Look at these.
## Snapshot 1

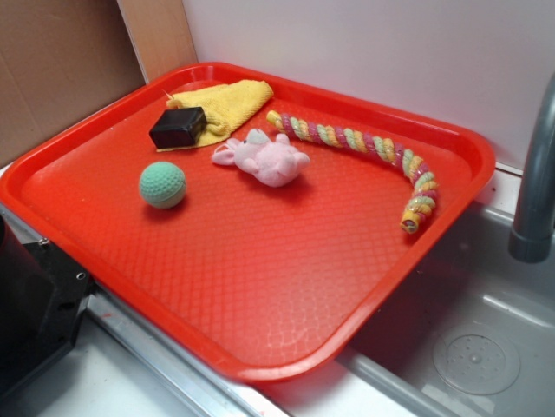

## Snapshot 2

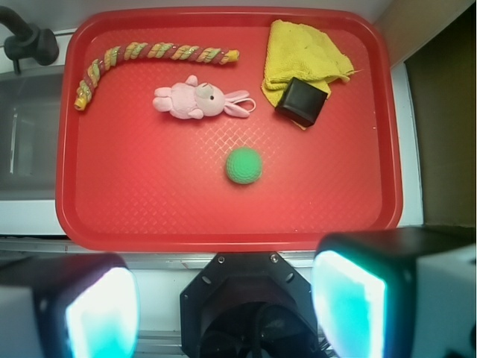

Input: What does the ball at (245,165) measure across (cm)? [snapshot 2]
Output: around 4 cm
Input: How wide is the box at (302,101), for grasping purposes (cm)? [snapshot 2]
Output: around 5 cm
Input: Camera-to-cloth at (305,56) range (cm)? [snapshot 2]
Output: around 28 cm
